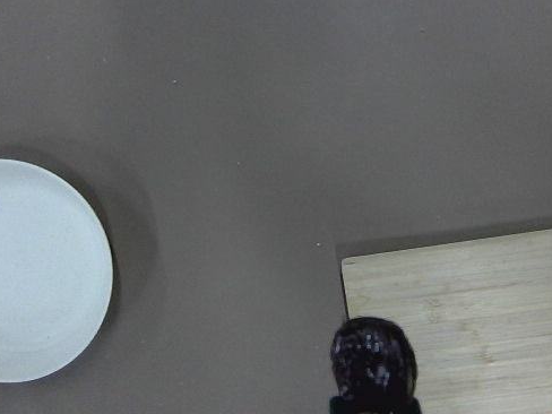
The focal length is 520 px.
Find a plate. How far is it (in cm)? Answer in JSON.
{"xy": [37, 247], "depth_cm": 47.2}
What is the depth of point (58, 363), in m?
0.46
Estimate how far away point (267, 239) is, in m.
0.47
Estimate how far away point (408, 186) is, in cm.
46.4
